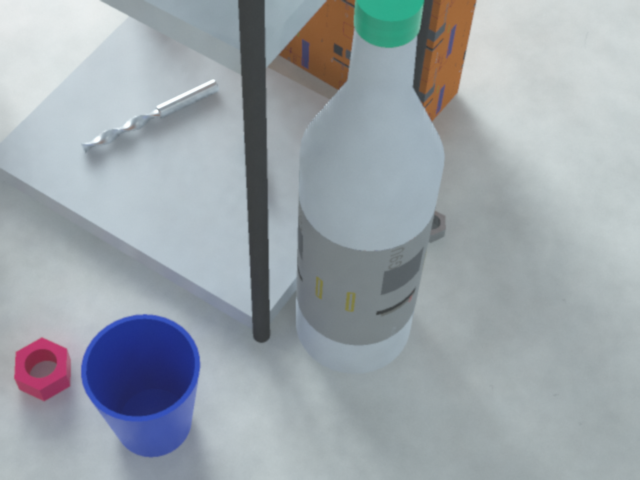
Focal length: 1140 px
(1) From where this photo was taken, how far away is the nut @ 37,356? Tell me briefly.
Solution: 72.4 cm.
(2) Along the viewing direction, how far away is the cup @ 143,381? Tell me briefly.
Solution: 71.1 cm or so.
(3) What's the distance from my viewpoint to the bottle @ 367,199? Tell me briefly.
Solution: 57.2 cm, roughly.
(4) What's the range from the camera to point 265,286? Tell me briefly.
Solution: Its depth is about 68.4 cm.
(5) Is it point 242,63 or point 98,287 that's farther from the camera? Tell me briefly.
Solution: Point 98,287 sits farther back.
